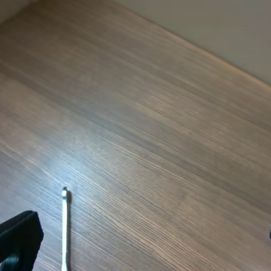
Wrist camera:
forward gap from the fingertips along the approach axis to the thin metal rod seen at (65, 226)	0.172 meters.
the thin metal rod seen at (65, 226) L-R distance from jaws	Left: 0.127 meters.
